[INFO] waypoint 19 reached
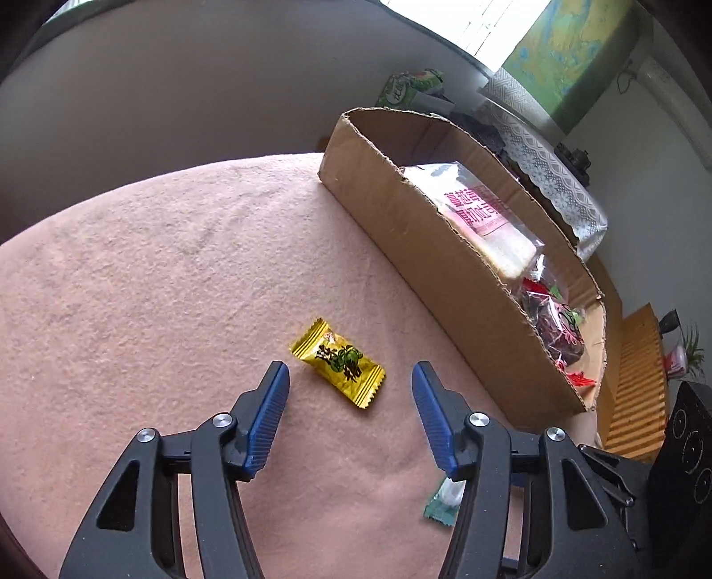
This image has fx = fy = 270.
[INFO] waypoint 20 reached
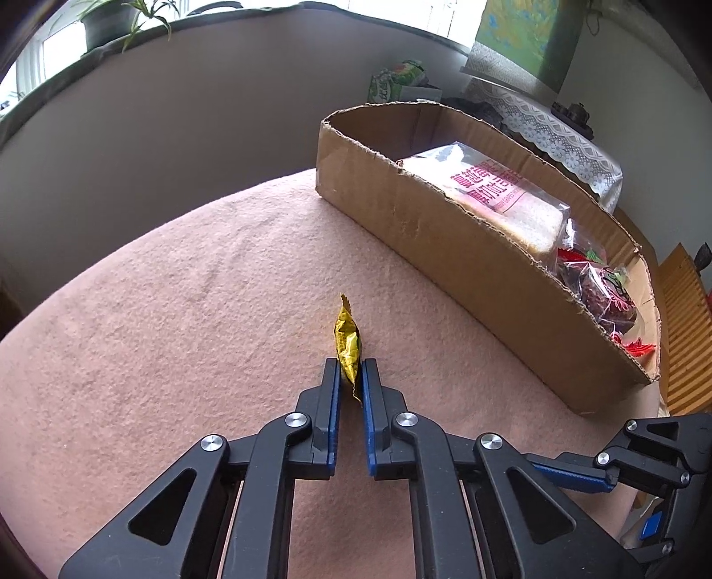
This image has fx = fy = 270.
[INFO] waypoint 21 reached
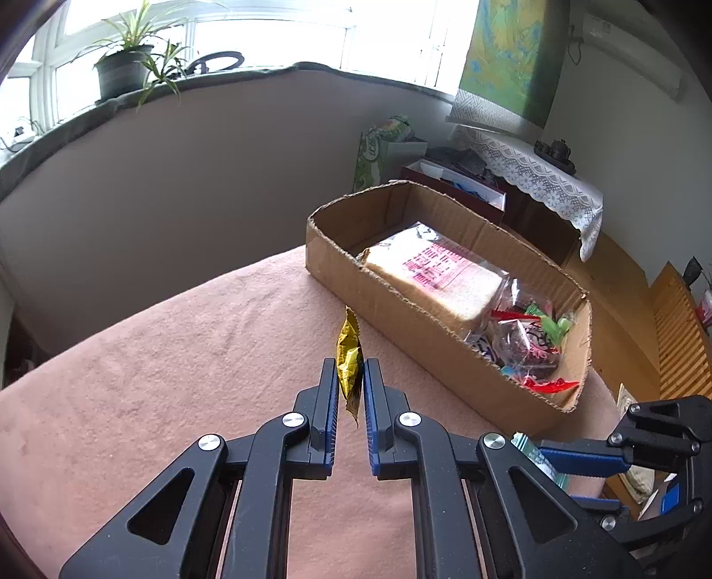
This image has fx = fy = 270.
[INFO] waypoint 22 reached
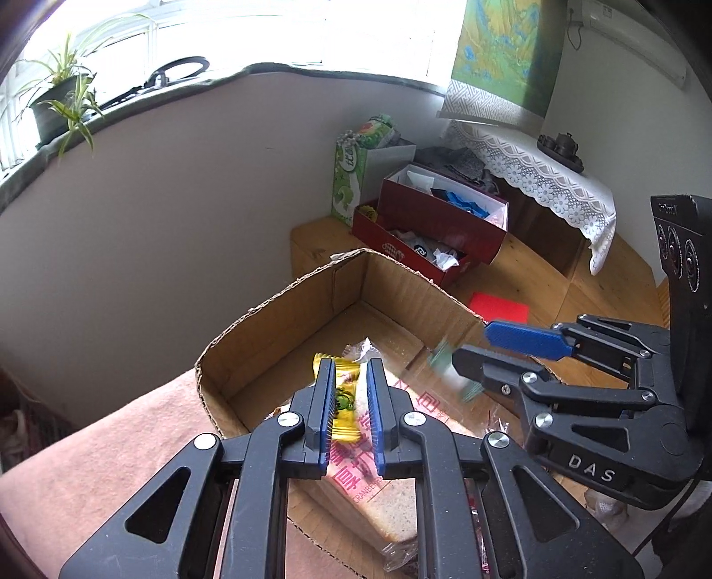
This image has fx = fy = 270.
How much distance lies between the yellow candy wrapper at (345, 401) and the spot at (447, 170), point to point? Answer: Best guess: 80.1 centimetres.
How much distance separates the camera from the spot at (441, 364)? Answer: Maybe 22.2 centimetres.
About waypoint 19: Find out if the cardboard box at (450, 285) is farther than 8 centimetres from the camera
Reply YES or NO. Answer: YES
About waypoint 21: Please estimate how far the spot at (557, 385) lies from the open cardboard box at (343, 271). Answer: Roughly 18.4 centimetres in a straight line.
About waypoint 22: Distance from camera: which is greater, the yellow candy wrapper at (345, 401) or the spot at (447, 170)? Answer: Looks like the spot at (447, 170).
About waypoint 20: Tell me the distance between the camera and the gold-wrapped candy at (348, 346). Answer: 11.5 centimetres from the camera.
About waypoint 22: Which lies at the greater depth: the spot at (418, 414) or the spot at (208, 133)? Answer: the spot at (208, 133)
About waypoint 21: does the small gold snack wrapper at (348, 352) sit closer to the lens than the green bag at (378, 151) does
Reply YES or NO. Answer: YES
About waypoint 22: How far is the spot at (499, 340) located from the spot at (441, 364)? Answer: Estimated: 7.1 centimetres.
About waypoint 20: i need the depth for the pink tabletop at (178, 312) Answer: Estimated at 13.0 centimetres.
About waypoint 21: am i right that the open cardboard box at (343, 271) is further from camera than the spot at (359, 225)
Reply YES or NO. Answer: NO
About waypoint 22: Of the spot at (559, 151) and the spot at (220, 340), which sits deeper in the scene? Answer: The farther one is the spot at (559, 151).
